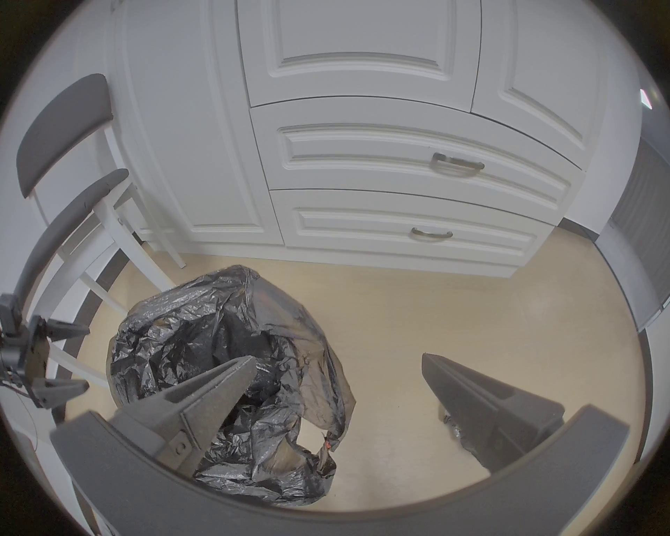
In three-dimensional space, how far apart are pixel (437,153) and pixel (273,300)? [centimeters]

36.3 cm

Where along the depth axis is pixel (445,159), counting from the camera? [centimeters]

27.3 cm

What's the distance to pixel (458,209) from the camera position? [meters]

0.356 m

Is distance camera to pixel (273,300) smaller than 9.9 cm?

No

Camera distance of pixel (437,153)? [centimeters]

27.2 cm

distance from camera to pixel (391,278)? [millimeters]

536 mm

